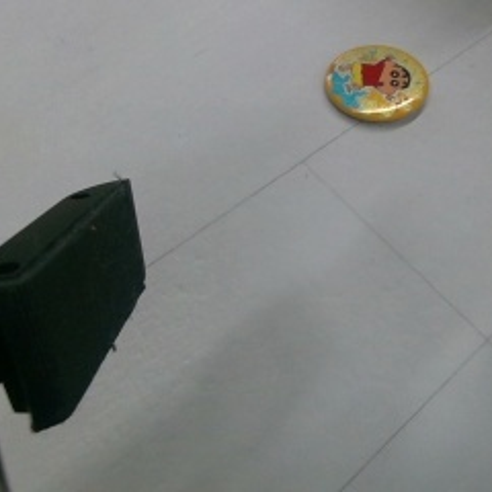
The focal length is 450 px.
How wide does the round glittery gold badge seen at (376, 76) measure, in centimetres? 4 centimetres
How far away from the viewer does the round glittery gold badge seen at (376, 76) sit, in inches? 7 inches
